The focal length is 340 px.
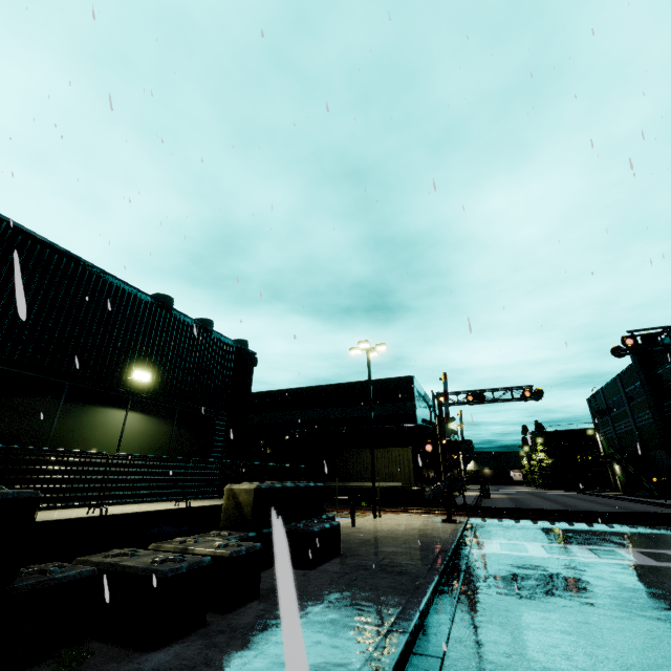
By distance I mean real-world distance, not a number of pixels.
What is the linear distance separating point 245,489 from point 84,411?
158 inches

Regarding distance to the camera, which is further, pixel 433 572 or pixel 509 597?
pixel 433 572

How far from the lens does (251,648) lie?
4.24m

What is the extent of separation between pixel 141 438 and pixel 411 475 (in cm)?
2036

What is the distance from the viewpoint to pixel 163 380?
9242 millimetres

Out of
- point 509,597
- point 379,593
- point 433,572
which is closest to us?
point 379,593

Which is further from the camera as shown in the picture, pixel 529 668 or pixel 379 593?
pixel 379 593

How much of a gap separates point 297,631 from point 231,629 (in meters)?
6.21

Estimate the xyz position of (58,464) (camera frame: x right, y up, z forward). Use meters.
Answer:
(-5.52, -2.58, 6.68)

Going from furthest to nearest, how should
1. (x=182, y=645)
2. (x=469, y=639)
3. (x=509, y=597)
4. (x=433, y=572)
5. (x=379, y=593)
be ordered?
(x=433, y=572), (x=509, y=597), (x=379, y=593), (x=469, y=639), (x=182, y=645)

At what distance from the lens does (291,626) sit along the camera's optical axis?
23cm

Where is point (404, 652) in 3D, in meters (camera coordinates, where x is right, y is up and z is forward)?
(0.87, -4.01, 4.25)

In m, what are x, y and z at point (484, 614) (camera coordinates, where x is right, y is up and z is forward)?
(2.68, -5.01, 6.02)

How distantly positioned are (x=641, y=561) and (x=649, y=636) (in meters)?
6.68

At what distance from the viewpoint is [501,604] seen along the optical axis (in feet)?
21.4

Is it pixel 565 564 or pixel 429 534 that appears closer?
pixel 565 564

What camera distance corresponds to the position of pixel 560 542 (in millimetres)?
12883

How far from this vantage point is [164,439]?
360 inches

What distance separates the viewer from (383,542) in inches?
444

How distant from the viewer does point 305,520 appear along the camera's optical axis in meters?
10.0

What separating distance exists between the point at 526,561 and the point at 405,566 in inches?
175

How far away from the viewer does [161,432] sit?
9.12m

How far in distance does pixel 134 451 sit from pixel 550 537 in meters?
16.1
